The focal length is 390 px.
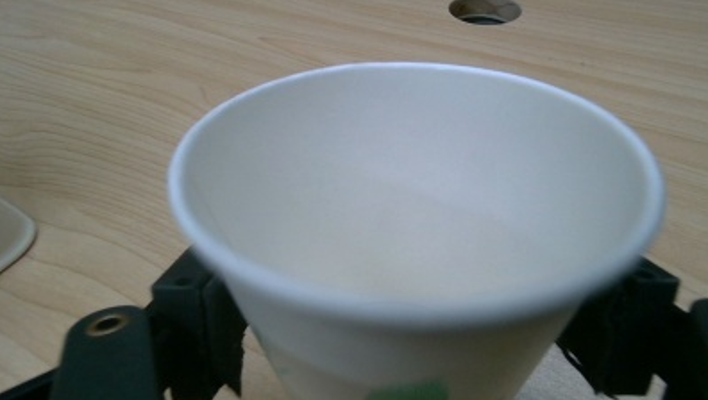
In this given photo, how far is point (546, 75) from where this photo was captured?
0.213m

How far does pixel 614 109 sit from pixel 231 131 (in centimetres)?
19.4

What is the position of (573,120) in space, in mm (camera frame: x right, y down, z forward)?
(43, -16, 76)

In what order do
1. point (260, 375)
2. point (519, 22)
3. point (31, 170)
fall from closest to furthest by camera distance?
1. point (260, 375)
2. point (31, 170)
3. point (519, 22)

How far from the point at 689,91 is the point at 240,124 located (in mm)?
230

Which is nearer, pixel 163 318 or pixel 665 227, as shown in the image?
pixel 163 318

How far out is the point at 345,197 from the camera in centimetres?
9.5

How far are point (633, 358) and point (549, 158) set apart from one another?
0.131ft

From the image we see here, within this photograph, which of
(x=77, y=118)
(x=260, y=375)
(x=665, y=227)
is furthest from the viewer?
(x=77, y=118)

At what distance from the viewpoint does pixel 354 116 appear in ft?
0.305

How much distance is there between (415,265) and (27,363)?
0.132 m

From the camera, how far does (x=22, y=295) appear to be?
145 millimetres

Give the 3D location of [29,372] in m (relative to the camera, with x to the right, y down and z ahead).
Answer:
(-0.105, 0.056, 0.126)

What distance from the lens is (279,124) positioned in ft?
0.277

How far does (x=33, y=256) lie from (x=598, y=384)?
0.195 meters

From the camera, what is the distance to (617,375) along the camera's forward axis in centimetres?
6.9

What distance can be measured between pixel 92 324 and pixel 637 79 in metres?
0.255

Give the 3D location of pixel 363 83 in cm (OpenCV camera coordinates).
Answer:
(0.2, -2.8, 9.3)

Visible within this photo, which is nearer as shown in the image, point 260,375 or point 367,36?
point 260,375

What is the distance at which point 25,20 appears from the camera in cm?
30.8

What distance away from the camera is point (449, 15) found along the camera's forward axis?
26.6 centimetres

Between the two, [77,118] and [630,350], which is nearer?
[630,350]

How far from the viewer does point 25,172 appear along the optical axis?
0.626 feet
